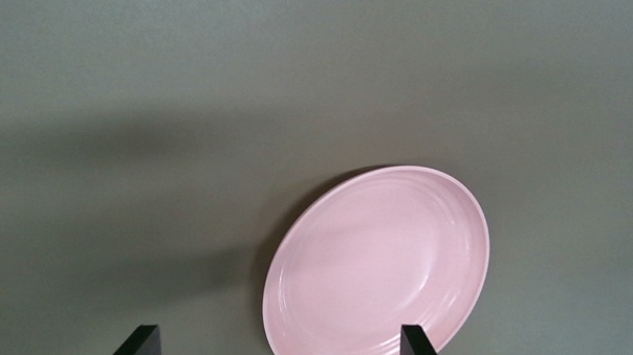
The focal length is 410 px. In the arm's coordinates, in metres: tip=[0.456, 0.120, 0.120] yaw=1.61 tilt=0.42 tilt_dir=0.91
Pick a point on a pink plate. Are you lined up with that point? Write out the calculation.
Pink plate: pixel (389, 251)
Where the gripper would land: (231, 212)
Gap right in the picture ≈ 0.124 m
Gap up in the picture ≈ -0.056 m
Picture right, in the arm's axes = (cos(yaw), sin(yaw)) = (cos(1.61), sin(1.61)) = (-0.039, 0.999)
Picture up, in the arm's axes = (-sin(yaw), cos(yaw)) = (-0.999, -0.039)
Move = gap right × picture right + gap up × picture up = 0.124 × (-0.039, 0.999) + (-0.056) × (-0.999, -0.039) = (0.051, 0.126) m
New position = tip + move = (0.456, 0.120) + (0.051, 0.126) = (0.507, 0.246) m
Length of the move = √(0.051² + 0.126²) = 0.136 m
Lined up (within 0.02 m)? 0.136 ≥ 0.02, so no
